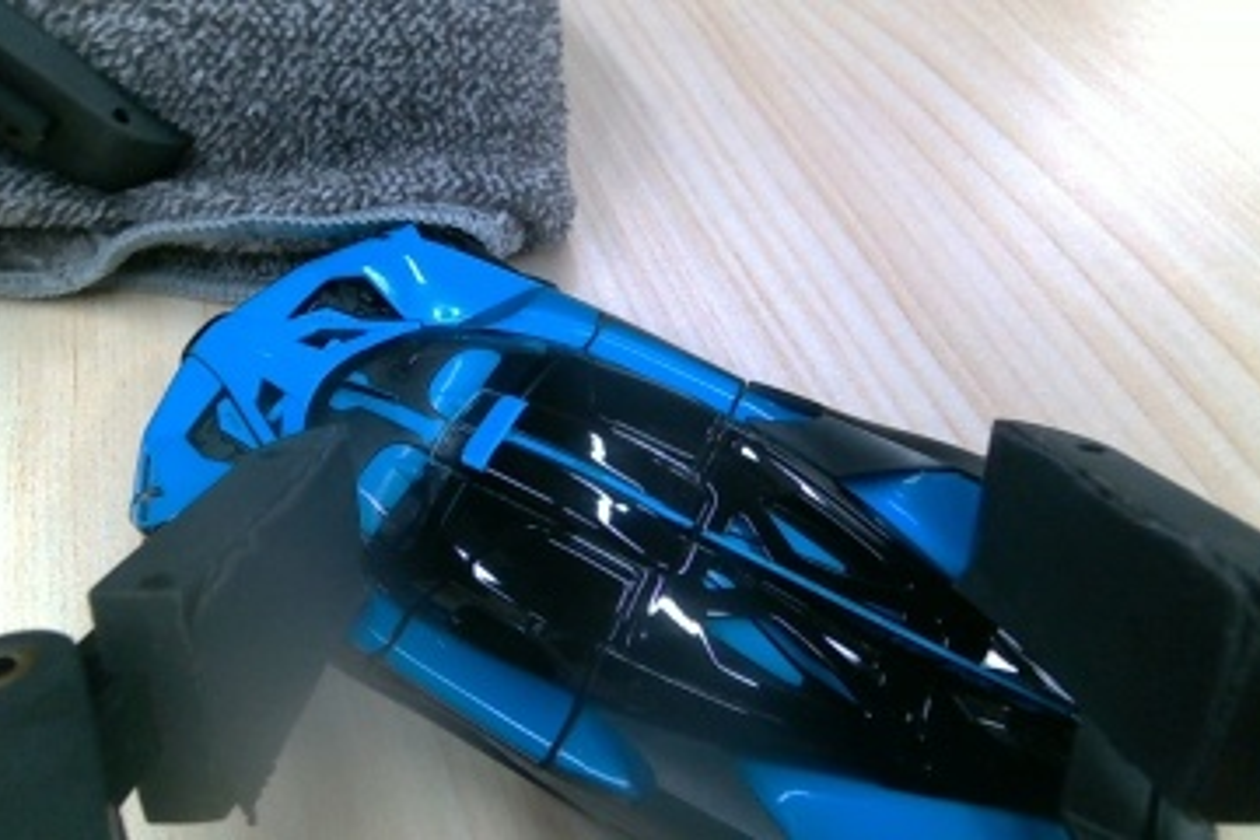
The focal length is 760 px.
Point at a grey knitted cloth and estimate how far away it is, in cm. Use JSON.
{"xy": [369, 110], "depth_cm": 14.0}
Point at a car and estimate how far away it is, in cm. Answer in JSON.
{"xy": [663, 558], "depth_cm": 8.8}
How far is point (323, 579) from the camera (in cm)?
7.5
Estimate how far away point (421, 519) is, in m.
0.090
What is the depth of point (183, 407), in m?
0.109
